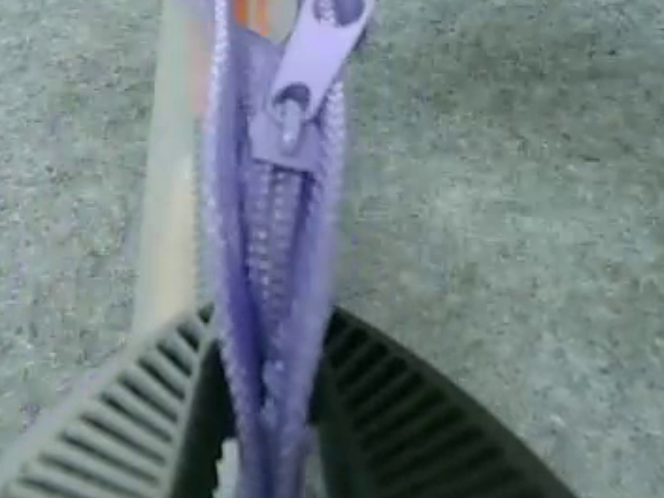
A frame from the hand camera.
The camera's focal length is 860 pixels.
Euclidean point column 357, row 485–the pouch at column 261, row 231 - 4 cm.
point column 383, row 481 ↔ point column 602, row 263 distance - 25 cm.
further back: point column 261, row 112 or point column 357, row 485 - Point column 261, row 112.
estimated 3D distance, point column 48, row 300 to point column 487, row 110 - 18 cm.
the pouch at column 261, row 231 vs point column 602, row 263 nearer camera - The pouch at column 261, row 231.
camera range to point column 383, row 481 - 9 cm.
